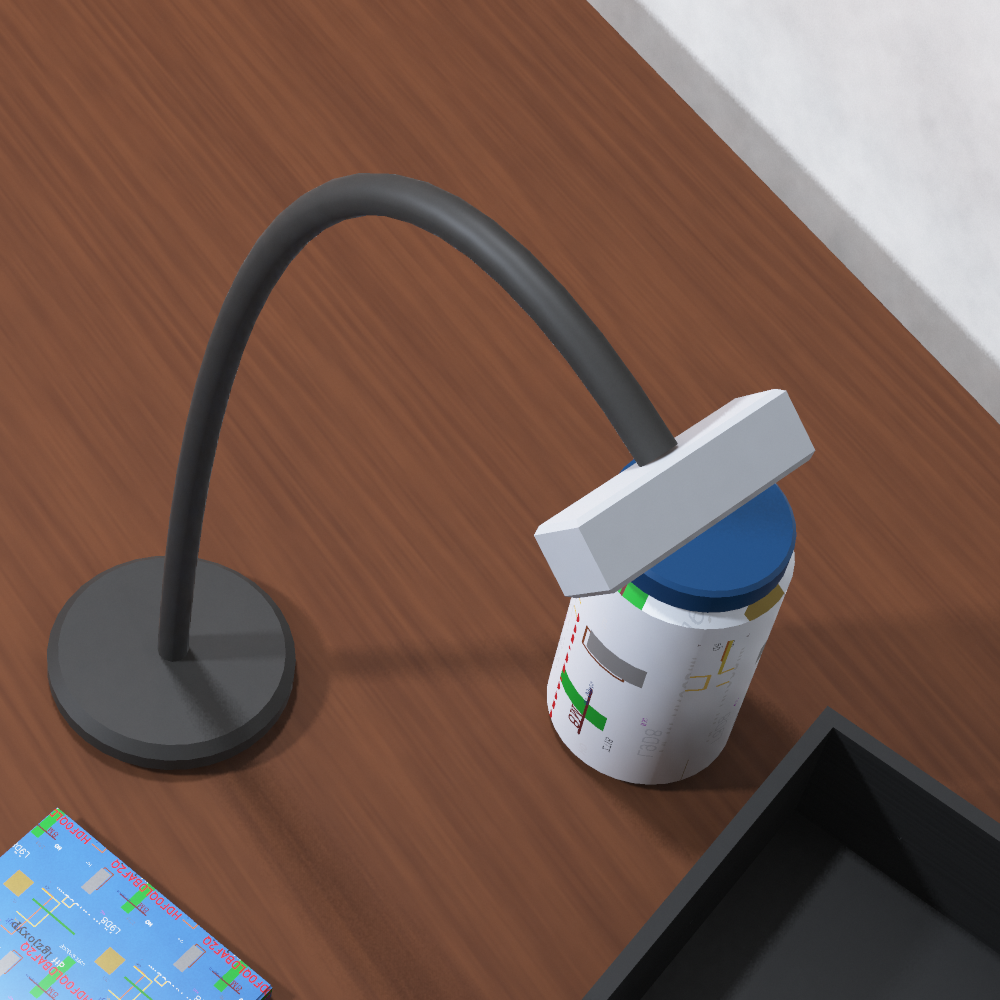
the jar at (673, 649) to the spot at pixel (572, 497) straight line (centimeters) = 20.5
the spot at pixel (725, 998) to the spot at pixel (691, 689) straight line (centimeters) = 13.6
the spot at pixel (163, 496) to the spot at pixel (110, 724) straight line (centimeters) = 14.6
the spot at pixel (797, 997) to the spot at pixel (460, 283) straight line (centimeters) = 43.7
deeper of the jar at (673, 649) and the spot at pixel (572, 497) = spot at pixel (572, 497)
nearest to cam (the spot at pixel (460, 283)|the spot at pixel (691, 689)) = spot at pixel (691, 689)
